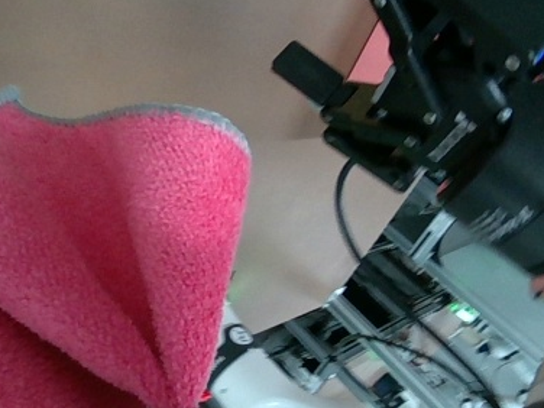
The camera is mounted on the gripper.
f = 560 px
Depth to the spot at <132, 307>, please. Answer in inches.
6.1 inches
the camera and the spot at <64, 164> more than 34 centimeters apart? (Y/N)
N
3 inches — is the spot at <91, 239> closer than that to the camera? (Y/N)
N
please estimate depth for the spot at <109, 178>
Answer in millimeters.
180 millimeters
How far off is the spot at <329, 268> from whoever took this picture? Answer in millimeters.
1439 millimeters
